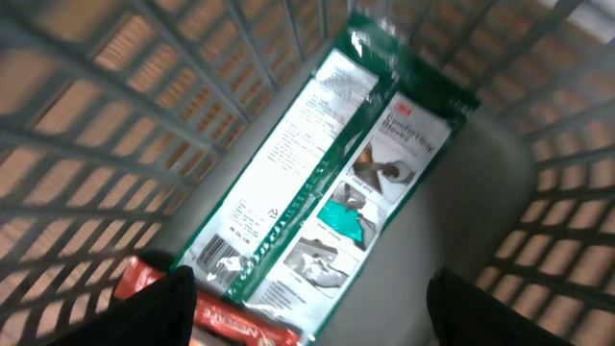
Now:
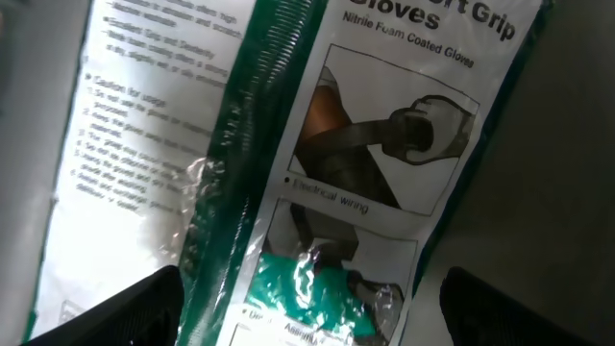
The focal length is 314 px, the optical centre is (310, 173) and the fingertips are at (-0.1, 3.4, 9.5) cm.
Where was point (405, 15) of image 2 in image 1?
[398, 135]
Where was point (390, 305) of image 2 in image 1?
[370, 231]
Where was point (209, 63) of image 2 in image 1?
[331, 130]
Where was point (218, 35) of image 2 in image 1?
[337, 122]
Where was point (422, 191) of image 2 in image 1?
[391, 193]
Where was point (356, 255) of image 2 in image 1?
[363, 208]
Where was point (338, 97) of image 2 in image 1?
[371, 152]
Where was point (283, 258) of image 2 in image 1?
[336, 203]
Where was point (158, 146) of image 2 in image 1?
[304, 150]
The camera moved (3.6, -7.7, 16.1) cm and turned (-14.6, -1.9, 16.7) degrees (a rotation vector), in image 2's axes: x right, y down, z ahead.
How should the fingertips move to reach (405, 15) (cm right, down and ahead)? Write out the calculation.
Match in image 1: (398, 135)
Lens distortion: small, but the parallax is too slight for a reliable depth
Estimated depth: about 8.7 cm
Right of the camera = (x - centre x) * depth / focal length = (405 - 310) * 8.7 / 314 = 2.6 cm
Down from the camera = (y - centre y) * depth / focal length = (15 - 173) * 8.7 / 314 = -4.4 cm
Offset = (right, down, depth) - fingertips = (2.6, -4.4, 8.7) - (-0.1, 3.4, 9.5) = (2.7, -7.8, -0.8) cm
Would the fingertips close on that exact spot? no
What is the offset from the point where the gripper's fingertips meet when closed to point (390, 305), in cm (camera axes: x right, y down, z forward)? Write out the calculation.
Match in image 1: (370, 231)
Lens distortion: small
Without the rotation = (370, 231) rotated by (14.6, 1.9, -16.7) degrees = (383, 130)
Parallax in y = 130 - 305 = -175 px
Pixels from centre = 130 - 173 = -43 px
Depth = (focal length * move down - pixels from centre * move ahead) / parallax = (314 * (-7.7) - (-43) * 16.1) / (-175) = (-2417.8 - (-692.3)) / (-175) = -1725.5 / (-175) = 9.9 cm
Right of the camera = (x - centre x) * depth / focal length = (390 - 310) * 9.9 / 314 = 2.5 cm
Down from the camera = (y - centre y) * depth / focal length = (305 - 173) * 9.9 / 314 = 4.2 cm
Offset = (right, down, depth) - fingertips = (2.5, 4.2, 9.9) - (-0.1, 3.4, 9.5) = (2.6, 0.8, 0.4) cm
Would the fingertips close on that exact spot? maybe
